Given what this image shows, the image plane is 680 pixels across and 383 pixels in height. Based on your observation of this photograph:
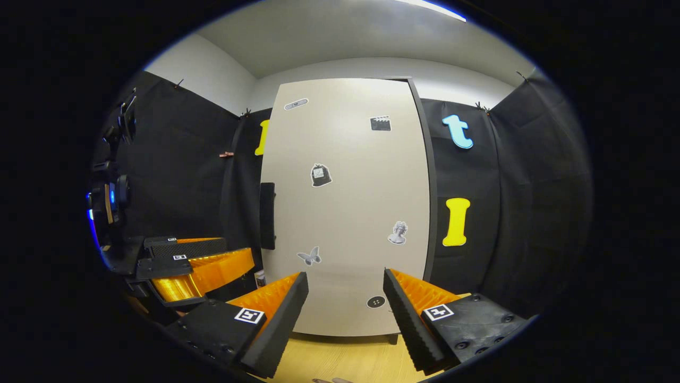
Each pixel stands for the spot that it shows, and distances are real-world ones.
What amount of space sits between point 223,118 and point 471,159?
1.77m

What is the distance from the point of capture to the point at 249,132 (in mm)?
1046

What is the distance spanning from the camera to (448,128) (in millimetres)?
846

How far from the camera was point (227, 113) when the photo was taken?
3.186 ft

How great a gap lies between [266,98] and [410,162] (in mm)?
1411

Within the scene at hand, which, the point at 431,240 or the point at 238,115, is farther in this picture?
the point at 238,115

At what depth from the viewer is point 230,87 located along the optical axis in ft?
3.21

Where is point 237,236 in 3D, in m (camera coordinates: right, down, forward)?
(-0.696, 0.312, 0.957)

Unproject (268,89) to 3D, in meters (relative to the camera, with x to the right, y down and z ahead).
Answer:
(-0.667, -1.090, 1.151)

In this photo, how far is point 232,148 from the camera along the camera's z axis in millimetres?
1038

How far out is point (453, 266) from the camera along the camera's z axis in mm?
787

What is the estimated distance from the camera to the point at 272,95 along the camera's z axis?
112.3cm

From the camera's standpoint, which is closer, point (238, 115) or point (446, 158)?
point (446, 158)

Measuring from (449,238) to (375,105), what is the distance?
0.89 metres

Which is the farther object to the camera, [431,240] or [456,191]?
[456,191]

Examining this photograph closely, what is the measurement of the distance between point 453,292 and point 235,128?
2086mm

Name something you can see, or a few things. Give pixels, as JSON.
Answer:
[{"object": "cabinet door", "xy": [345, 213]}]

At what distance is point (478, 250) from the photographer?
0.75m
